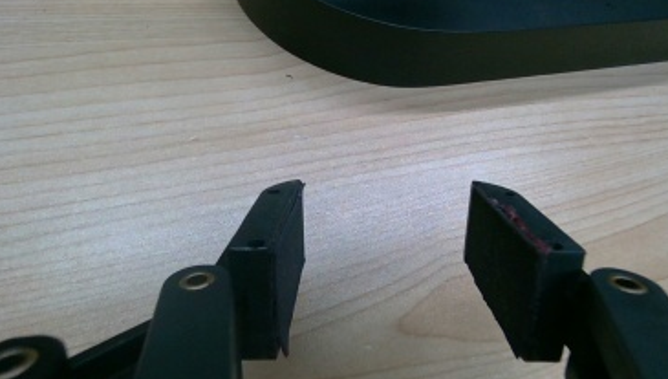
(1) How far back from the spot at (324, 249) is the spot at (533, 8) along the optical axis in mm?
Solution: It's 79 mm deeper.
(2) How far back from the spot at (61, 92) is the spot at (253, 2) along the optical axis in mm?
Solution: It's 22 mm deeper.
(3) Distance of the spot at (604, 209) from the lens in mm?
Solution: That's 152 mm.
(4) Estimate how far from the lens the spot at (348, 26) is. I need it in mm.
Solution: Roughly 144 mm from the viewpoint.
